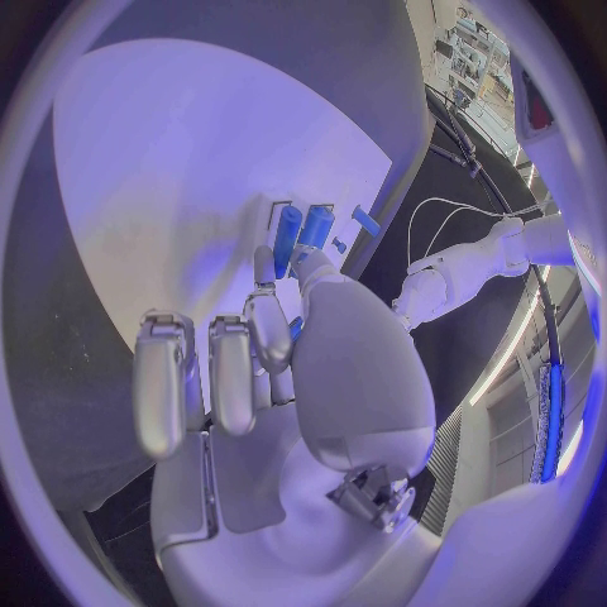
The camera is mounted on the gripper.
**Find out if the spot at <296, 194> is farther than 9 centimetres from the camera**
Yes.

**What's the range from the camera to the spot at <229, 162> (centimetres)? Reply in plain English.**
The camera is separated from the spot at <229, 162> by 8 centimetres.

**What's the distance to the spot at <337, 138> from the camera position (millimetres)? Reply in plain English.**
The spot at <337, 138> has a depth from the camera of 126 millimetres.

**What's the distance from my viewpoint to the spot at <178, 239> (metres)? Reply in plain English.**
Measured from the camera, the spot at <178, 239> is 0.08 metres away.

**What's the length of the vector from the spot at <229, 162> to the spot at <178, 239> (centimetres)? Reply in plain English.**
The straight-line distance between the spot at <229, 162> and the spot at <178, 239> is 5 centimetres.

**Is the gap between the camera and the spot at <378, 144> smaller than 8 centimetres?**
No.

